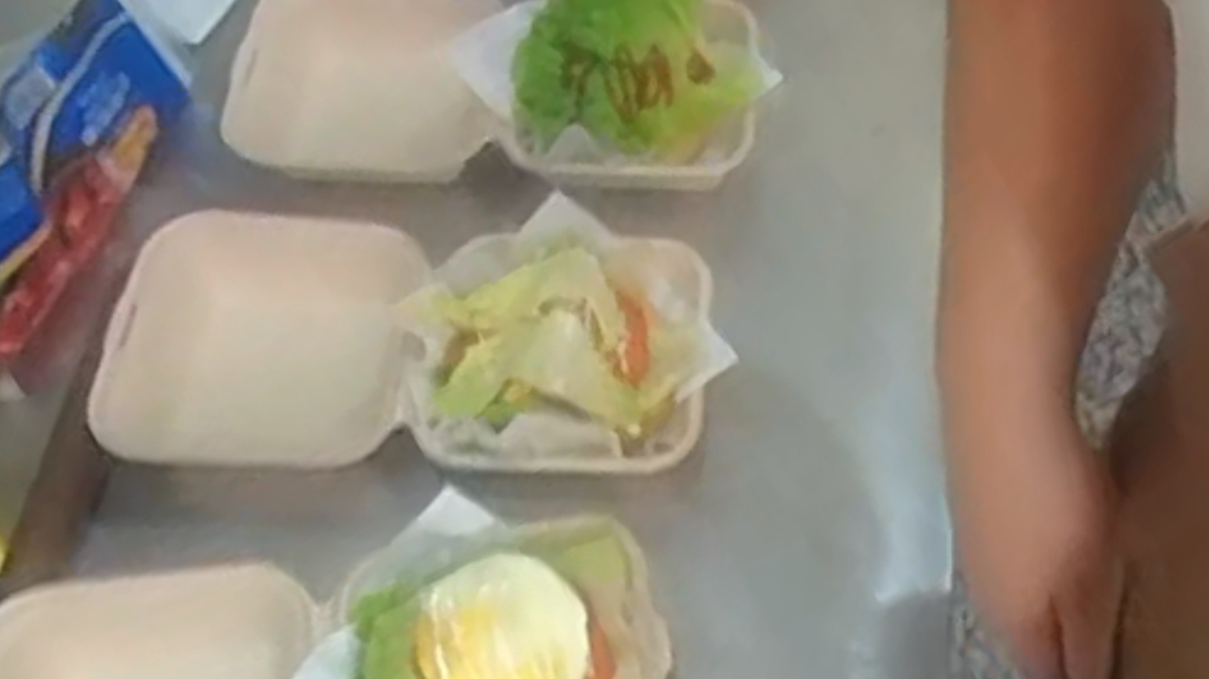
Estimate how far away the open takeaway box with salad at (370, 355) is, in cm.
74.4
